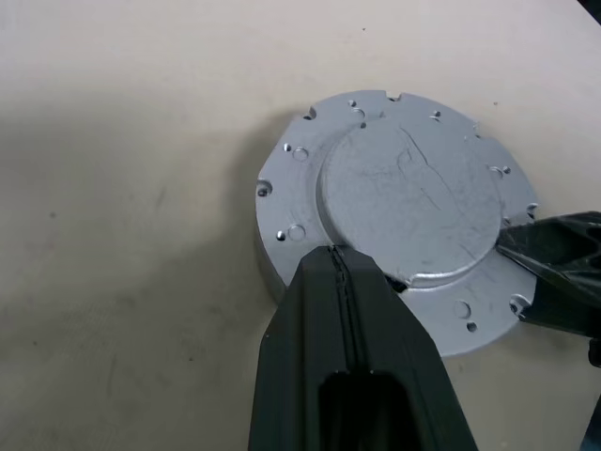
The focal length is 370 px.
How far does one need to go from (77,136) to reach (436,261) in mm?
122

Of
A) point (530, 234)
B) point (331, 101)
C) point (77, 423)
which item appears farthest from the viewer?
point (331, 101)

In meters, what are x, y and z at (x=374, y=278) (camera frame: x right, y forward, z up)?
(0.015, 0.074, -0.011)

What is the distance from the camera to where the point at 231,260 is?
0.123m

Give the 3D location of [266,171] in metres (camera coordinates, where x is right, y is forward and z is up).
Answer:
(-0.011, 0.122, 0.018)

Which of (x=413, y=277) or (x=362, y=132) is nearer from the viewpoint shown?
(x=413, y=277)

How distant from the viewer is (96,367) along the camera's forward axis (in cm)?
9.7

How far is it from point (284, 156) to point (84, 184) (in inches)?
2.56

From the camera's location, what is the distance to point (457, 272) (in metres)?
0.106

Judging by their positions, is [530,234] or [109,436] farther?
[530,234]

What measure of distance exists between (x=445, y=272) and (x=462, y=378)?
0.052m

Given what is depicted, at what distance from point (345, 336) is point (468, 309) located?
0.204 feet

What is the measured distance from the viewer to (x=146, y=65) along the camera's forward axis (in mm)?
147

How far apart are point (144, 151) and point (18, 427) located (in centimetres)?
8.7

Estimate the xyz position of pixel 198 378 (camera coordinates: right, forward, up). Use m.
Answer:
(-0.029, 0.105, -0.044)

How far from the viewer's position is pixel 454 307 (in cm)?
10.6

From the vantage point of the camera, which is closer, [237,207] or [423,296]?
[423,296]

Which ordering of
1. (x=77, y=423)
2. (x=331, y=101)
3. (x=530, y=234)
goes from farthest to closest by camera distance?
(x=331, y=101) → (x=530, y=234) → (x=77, y=423)

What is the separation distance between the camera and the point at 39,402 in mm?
89

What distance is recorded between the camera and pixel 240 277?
12.2 cm

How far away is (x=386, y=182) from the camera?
4.50 inches

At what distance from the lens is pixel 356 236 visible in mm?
104

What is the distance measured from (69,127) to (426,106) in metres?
0.131
